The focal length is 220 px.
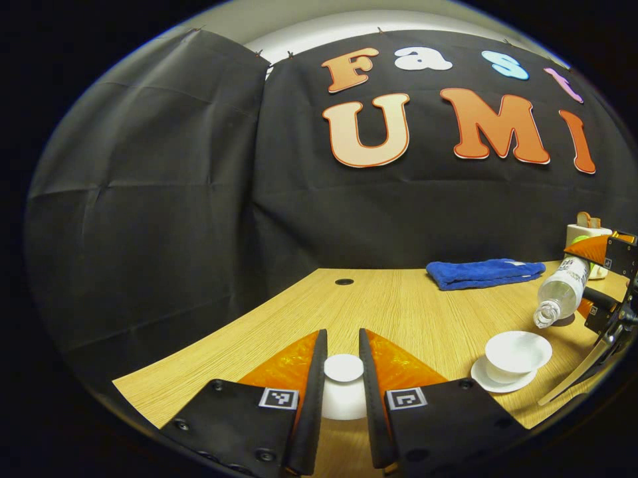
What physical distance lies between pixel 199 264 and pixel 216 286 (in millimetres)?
103

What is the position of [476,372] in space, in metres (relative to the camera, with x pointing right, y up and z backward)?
(0.181, -0.182, -0.150)

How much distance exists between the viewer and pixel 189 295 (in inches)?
21.43

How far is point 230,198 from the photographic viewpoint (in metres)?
0.711

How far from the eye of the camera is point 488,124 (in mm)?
438

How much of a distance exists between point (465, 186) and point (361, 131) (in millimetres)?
439

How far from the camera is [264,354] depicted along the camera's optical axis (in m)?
0.274

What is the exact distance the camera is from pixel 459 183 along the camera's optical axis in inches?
21.94

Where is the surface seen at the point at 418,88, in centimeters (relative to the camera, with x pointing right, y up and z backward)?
(35.0, 65.1, -54.0)

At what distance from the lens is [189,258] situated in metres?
0.558

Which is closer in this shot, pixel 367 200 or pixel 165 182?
pixel 165 182

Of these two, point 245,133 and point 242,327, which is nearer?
point 242,327

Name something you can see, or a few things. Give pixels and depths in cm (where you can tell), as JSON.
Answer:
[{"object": "wooden table", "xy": [407, 313], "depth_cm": 40.1}, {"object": "bottle", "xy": [561, 291]}, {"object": "open white teacup", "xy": [516, 350]}, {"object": "white teacup lid", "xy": [342, 369], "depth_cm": 9.5}, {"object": "white appliance", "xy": [580, 230]}, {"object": "folded blue towel", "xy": [486, 271], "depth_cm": 46.3}]

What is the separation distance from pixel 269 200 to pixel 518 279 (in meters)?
0.952

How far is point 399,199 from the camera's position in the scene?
2.195 feet

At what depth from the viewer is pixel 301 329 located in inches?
14.26

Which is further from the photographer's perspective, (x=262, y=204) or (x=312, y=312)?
(x=262, y=204)

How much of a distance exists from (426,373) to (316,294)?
1.636 feet
